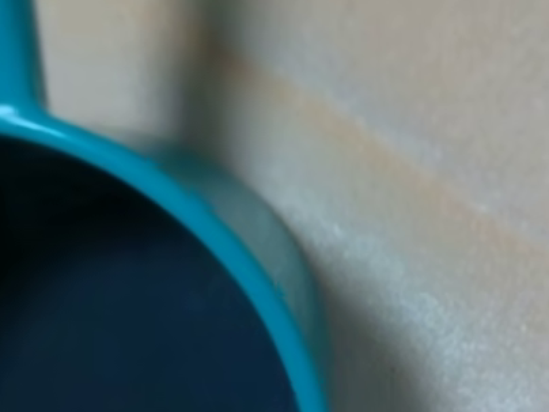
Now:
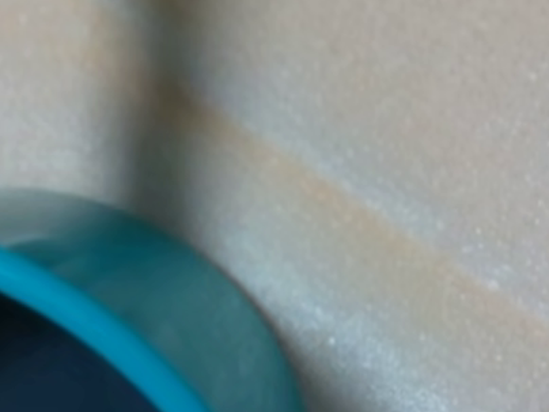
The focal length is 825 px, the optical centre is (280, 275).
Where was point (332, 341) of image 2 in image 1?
[346, 255]
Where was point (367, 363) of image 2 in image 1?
[376, 274]
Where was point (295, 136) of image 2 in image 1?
[318, 80]
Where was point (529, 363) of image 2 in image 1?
[513, 273]
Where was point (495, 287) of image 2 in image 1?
[485, 208]
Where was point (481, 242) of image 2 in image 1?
[473, 169]
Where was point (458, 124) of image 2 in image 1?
[454, 69]
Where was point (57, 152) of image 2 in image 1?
[119, 94]
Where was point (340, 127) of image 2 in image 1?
[355, 71]
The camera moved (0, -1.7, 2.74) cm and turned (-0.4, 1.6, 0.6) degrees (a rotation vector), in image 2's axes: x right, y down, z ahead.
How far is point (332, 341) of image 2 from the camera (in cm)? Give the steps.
In image 1: (346, 255)
Lens distortion: small
With the camera's turn undone = (346, 255) rotated by (0.4, -1.6, -0.6) degrees = (323, 249)
Disparity in y = 249 − 341 = -92 px
Pixels from centre = 249 − 275 = -26 px
Depth = (focal length × move down − pixels from centre × move ahead) / disparity = (825 × (-1.7) − (-26) × 2.74) / (-92) = (-1402.5 − (-71.24)) / (-92) = -1331.26 / (-92) = 14.5 cm
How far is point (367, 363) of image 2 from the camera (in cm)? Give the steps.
In image 1: (376, 274)
Lens distortion: small
With the camera's turn undone = (376, 274) rotated by (0.4, -1.6, -0.6) degrees = (353, 267)
Disparity in y = 267 − 363 = -96 px
Pixels from centre = 267 − 275 = -8 px
Depth = (focal length × move down − pixels from centre × move ahead) / disparity = (825 × (-1.7) − (-8) × 2.74) / (-96) = (-1402.5 − (-21.92)) / (-96) = -1380.58 / (-96) = 14.4 cm
